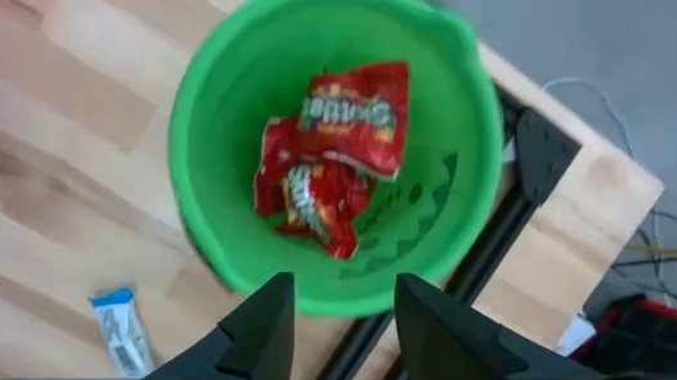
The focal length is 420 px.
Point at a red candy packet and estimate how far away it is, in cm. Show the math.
Pixel: (353, 120)
Endpoints: (301, 115), (406, 122)
Size in pixels = √((406 - 301)² + (122 - 115)²) = 105 px
Real size ≈ 6.4 cm
Distance = focal length × real size / size in pixels = 420 × 6.4 / 105 = 25.6 cm
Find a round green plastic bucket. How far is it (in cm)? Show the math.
Pixel: (283, 40)
Endpoints: (169, 158), (499, 158)
Size in pixels = 499 - 169 = 330 px
Real size ≈ 16.5 cm
Distance = focal length × real size / size in pixels = 420 × 16.5 / 330 = 21.0 cm
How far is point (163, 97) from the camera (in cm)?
31.5
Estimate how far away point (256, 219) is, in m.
0.279
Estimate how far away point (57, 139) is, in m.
0.310
